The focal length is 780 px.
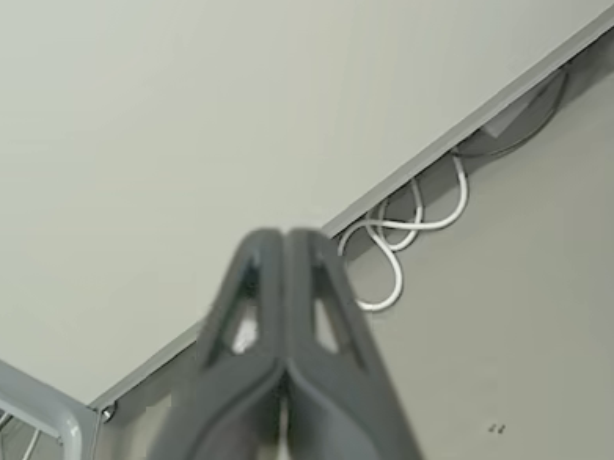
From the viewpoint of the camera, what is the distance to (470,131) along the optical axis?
823mm

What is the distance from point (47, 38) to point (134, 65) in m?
0.08

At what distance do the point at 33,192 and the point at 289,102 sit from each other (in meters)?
0.30

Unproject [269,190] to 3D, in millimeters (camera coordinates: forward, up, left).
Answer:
(854, 44, 44)

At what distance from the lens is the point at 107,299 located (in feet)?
3.08

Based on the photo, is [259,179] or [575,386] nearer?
[575,386]

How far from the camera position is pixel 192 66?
75.3 cm

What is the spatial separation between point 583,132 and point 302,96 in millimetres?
291

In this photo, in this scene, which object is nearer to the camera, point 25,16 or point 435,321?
point 25,16

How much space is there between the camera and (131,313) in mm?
954

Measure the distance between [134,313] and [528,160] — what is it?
1.653ft

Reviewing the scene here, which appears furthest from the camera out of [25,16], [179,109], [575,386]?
[179,109]

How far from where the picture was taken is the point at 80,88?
75.8cm

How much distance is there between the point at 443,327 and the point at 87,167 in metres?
0.41

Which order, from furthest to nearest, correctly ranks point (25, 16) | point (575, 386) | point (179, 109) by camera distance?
1. point (179, 109)
2. point (25, 16)
3. point (575, 386)

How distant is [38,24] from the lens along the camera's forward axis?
2.337 ft

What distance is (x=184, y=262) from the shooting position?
2.991 feet

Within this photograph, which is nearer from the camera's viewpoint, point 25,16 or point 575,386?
point 575,386

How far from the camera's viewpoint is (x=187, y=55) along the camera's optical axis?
2.446 feet

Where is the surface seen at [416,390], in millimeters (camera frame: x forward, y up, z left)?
(760, -157, -107)

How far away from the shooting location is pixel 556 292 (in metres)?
0.70

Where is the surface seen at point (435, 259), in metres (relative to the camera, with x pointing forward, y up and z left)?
(0.845, -0.032, -0.140)

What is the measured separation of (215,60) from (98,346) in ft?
1.42
